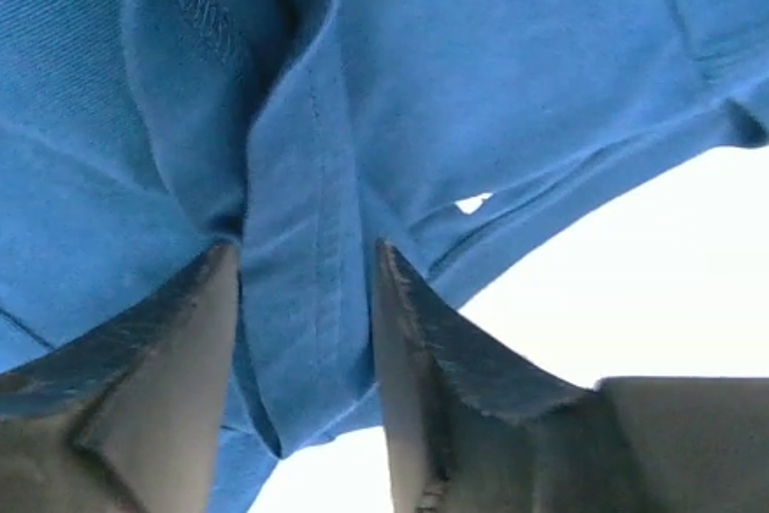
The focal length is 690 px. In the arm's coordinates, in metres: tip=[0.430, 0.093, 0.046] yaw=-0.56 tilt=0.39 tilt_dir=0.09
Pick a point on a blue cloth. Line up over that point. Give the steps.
Blue cloth: pixel (99, 16)
Going straight down, the gripper lands at: (297, 246)
Offset right in the image ~ -0.031 m
Offset up in the image ~ 0.056 m
Image right, in the arm's axes = (cos(yaw), sin(yaw)) = (cos(-0.56), sin(-0.56)) = (0.847, -0.531)
Image up, in the arm's axes = (-sin(yaw), cos(yaw)) = (0.531, 0.847)
Move = offset right * image right + offset up * image up = -0.031 * (0.847, -0.531) + 0.056 * (0.531, 0.847) = (0.003, 0.064) m
Goal = tip + move = (0.430, 0.093) + (0.003, 0.064) = (0.433, 0.157) m
Length of the move = sqrt(0.003**2 + 0.064**2) = 0.064 m
Lined up before the move (within 0.02 m)? 0.064 >= 0.02, so no
